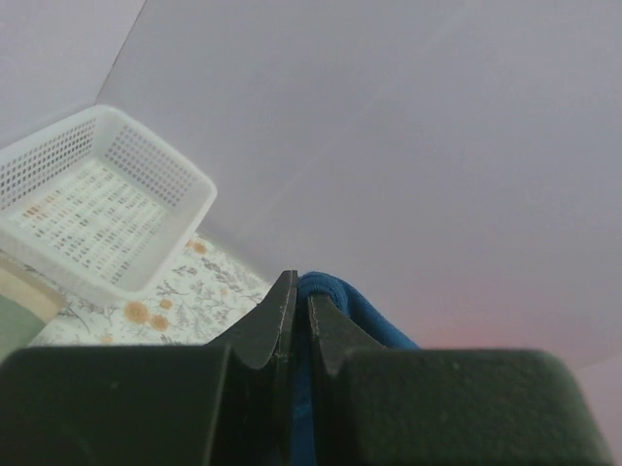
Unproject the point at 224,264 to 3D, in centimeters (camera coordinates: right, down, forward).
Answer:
(-16.5, 5.9, 80.6)

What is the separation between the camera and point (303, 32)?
60.7cm

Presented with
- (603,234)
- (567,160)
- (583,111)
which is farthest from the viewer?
(603,234)

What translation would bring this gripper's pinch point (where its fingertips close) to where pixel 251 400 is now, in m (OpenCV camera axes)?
(-0.005, 0.002, -0.104)

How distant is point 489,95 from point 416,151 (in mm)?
145

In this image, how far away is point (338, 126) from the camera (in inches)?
26.86

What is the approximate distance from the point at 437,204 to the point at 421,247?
10.4cm

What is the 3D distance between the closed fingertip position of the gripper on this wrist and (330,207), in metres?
0.631

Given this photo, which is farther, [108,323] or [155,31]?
[155,31]

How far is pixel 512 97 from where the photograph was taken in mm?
616

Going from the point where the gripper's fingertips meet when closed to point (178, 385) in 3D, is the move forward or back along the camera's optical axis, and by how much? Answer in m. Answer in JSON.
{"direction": "back", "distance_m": 0.118}

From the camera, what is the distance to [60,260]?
45.9 cm

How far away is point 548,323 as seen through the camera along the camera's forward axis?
0.859 metres

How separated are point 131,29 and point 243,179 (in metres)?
0.318

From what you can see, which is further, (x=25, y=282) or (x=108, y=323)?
(x=108, y=323)

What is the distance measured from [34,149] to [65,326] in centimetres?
26.1

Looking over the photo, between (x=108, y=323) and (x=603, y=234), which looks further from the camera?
(x=603, y=234)

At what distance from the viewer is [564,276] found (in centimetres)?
78.5

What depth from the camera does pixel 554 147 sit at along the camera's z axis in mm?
650

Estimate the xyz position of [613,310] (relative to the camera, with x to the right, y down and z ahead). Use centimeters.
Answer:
(67.1, 15.9, 81.3)

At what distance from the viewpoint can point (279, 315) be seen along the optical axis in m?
0.098

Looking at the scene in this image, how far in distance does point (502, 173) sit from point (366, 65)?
1.029 feet

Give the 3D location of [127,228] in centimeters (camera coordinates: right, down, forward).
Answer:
(-31.7, -1.4, 68.5)

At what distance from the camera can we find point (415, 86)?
62.9 cm

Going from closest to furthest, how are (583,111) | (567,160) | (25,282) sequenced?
(25,282)
(583,111)
(567,160)

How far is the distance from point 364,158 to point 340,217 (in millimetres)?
136

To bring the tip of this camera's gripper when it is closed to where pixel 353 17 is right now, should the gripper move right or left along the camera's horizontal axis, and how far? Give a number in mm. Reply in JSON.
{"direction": "right", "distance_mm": 79}
